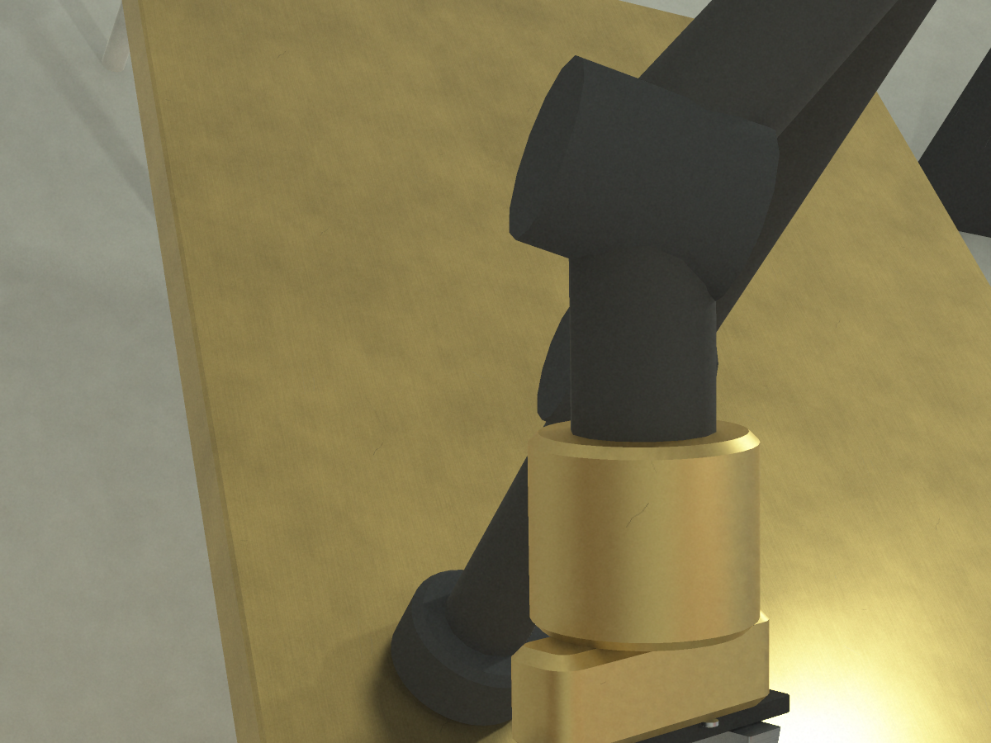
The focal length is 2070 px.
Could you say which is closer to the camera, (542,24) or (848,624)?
(848,624)

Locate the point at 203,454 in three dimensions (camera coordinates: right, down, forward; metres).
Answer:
(-0.145, 0.041, 1.026)

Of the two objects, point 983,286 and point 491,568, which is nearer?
point 491,568

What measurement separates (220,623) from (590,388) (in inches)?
17.28

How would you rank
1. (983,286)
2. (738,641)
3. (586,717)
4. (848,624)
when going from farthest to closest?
(983,286)
(848,624)
(738,641)
(586,717)

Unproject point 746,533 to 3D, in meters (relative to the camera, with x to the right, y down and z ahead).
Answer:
(0.069, 0.045, 0.568)

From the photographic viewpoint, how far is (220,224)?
115.0 cm

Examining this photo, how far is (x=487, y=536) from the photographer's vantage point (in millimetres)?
909

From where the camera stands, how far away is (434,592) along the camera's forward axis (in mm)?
946

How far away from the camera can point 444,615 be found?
0.937 m

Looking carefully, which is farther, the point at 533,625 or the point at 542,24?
the point at 542,24

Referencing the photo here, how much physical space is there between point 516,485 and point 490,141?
48.0 cm

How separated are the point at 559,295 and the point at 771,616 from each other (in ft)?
0.818

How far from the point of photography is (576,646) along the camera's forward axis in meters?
0.566

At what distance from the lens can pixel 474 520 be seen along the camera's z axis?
1048 millimetres

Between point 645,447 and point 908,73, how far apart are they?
2925mm

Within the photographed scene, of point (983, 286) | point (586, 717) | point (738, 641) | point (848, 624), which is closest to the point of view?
point (586, 717)

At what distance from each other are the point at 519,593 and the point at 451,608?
4.2 centimetres

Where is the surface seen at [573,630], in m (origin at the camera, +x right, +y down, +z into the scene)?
(0.021, 0.071, 0.565)

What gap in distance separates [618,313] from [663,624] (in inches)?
3.34

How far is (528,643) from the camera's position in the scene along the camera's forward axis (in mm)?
571

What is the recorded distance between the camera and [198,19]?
130.0 centimetres

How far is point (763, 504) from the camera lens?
1153 mm
